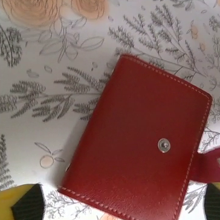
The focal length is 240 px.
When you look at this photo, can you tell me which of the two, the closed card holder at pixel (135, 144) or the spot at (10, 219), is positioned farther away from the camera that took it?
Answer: closed card holder at pixel (135, 144)
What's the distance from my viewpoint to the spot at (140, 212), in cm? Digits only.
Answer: 15.1
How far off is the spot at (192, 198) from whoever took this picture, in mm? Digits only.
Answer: 220
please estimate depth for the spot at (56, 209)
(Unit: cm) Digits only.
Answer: 15.0
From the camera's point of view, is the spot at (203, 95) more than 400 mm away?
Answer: Nope.
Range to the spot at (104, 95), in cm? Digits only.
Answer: 16.5
